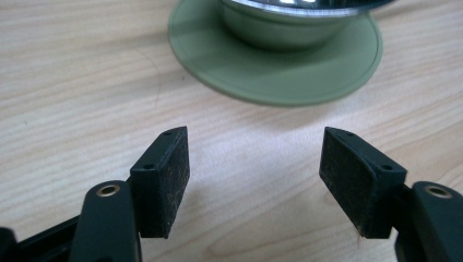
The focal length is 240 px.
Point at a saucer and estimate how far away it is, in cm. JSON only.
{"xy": [309, 76], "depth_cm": 15.2}
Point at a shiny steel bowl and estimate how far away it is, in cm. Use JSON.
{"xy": [279, 24], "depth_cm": 12.9}
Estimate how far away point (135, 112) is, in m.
0.14
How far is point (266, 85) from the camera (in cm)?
14.7
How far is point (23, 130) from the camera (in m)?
0.13
